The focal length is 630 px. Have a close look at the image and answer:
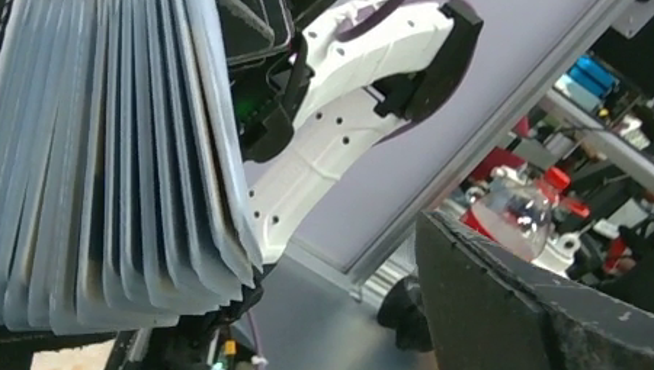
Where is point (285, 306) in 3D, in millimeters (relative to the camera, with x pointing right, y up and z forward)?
(-60, -164, 866)

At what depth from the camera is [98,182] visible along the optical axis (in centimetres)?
8.4

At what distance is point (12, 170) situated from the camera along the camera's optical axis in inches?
3.20

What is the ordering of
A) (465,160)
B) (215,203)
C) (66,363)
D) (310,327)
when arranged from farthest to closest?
(465,160) > (310,327) > (66,363) > (215,203)

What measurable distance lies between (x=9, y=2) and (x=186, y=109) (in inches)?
1.25

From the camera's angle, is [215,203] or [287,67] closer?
[215,203]

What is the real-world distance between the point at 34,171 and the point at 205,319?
607 millimetres

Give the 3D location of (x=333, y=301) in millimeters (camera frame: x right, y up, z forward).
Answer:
(5, -170, 951)

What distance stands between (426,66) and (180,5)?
46.7 centimetres

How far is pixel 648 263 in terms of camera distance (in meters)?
2.816

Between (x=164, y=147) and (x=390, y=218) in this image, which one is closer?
(x=164, y=147)

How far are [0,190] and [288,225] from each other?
0.525m

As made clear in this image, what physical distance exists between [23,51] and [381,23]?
404mm

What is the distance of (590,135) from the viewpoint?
3.584 feet

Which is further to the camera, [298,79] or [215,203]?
[298,79]

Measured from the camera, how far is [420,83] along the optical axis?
0.548 meters

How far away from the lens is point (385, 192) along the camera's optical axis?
97.0cm

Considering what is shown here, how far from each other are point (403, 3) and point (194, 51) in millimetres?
435

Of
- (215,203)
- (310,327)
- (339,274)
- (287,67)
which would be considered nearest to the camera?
(215,203)

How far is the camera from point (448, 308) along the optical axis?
132mm

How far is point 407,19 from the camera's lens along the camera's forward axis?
485mm

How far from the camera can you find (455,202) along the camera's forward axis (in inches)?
42.21

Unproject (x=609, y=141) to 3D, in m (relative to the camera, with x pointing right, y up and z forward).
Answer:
(0.446, 0.073, 1.078)
